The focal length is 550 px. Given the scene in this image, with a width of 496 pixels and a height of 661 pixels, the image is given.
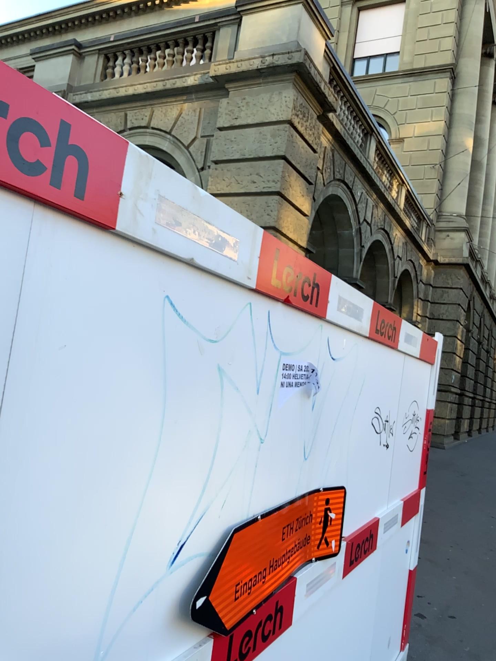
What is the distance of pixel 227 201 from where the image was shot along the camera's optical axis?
1.23 metres

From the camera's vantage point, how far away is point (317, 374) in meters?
1.78

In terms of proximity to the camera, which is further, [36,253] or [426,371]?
[426,371]

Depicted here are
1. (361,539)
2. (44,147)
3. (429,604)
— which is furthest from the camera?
(429,604)

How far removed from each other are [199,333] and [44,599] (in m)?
0.56

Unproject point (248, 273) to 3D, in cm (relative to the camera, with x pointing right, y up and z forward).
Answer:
(0, 12, 131)

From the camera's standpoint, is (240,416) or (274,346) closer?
(240,416)

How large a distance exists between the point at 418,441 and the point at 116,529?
2741 millimetres

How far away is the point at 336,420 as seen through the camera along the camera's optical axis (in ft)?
6.50

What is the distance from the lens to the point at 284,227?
4.91ft

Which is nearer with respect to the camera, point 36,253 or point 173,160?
point 36,253

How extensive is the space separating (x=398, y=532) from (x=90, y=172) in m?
2.92

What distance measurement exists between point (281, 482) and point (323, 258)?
69 cm

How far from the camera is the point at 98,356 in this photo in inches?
36.1

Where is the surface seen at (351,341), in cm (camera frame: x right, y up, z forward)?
(40, -7, 210)

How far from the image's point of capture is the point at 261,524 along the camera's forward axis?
1.49 m

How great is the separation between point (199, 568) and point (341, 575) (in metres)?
1.15

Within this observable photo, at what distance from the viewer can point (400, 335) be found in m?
2.76

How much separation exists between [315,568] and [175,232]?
140 centimetres

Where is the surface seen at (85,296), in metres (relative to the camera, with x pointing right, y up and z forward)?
(-0.26, 0.04, 0.88)

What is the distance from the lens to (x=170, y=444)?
111cm

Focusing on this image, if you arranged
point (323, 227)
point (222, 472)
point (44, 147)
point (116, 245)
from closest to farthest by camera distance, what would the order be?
point (44, 147) → point (116, 245) → point (222, 472) → point (323, 227)

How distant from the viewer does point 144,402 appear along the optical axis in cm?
103
